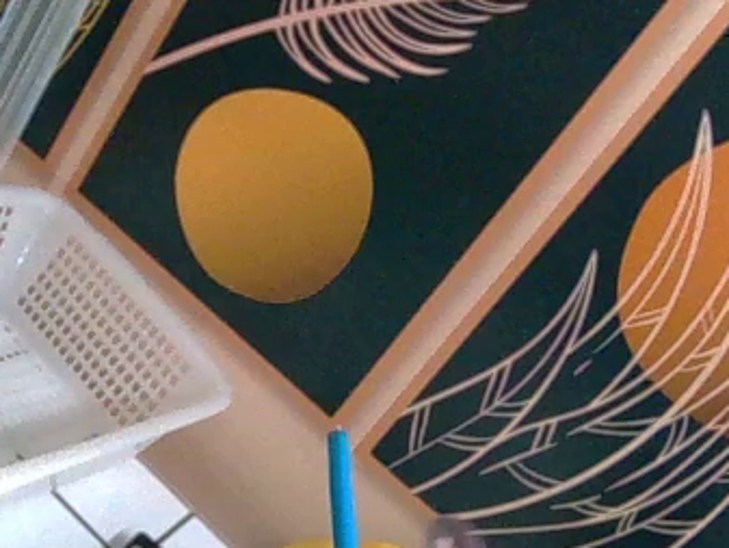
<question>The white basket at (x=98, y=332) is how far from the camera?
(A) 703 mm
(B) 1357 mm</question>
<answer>(A) 703 mm</answer>
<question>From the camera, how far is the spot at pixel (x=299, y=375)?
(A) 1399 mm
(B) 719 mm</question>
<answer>(B) 719 mm</answer>
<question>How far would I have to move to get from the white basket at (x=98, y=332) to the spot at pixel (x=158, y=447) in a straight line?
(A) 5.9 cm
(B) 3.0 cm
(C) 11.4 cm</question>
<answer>(C) 11.4 cm</answer>
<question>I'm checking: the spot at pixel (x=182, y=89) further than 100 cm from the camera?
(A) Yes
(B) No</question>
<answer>(B) No</answer>
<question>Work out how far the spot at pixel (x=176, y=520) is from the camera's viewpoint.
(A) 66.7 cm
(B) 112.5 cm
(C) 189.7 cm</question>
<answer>(A) 66.7 cm</answer>
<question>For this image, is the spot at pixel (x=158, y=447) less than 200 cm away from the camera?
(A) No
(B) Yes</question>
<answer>(B) Yes</answer>
